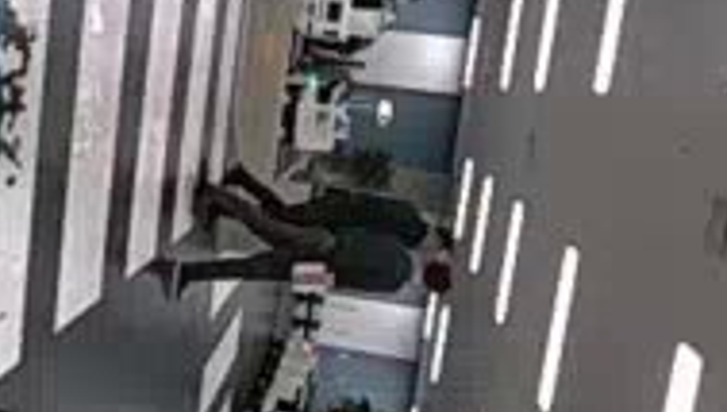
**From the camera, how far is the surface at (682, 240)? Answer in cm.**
That's 459.2 cm.

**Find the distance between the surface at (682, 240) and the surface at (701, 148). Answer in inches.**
They're about 18.6 in apart.

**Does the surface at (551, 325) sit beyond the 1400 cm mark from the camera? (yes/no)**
no

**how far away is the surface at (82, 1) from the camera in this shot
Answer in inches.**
The surface at (82, 1) sits about 114.0 in away.

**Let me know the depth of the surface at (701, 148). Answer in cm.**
It's 451.7 cm away.

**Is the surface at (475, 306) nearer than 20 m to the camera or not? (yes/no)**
yes

